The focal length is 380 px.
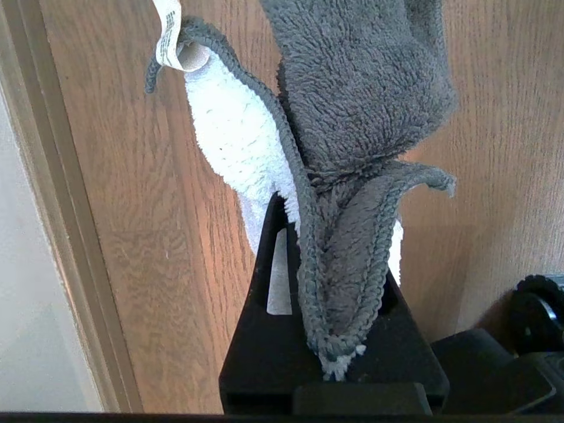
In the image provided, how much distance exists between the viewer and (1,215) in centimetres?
37.0

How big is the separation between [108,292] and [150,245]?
102mm

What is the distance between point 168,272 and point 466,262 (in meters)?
0.403

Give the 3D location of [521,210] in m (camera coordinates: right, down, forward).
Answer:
(0.300, -0.002, 0.475)

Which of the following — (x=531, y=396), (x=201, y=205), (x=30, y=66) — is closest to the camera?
(x=531, y=396)

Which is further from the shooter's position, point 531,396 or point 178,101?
point 178,101

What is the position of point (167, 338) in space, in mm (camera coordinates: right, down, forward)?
(-175, 195, 582)

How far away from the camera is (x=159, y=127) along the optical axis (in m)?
0.448

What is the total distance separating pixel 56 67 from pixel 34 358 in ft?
1.066

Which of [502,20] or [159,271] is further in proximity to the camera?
[159,271]

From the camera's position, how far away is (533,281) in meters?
0.478

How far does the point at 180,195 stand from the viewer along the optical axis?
19.08 inches

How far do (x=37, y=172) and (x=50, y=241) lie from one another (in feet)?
0.264

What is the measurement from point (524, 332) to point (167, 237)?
0.473m

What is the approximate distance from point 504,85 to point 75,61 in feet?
1.555

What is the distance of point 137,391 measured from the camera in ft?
2.050

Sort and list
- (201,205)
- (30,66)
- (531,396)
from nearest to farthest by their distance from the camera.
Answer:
(531,396) < (30,66) < (201,205)

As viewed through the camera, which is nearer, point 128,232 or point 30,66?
point 30,66

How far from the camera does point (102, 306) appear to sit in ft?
1.736

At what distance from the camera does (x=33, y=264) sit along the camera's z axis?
1.356 feet

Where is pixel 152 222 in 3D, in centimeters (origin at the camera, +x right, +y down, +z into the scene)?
(-17.0, 1.5, 50.1)

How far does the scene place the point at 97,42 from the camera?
0.410 metres

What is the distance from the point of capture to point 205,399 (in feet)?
2.079
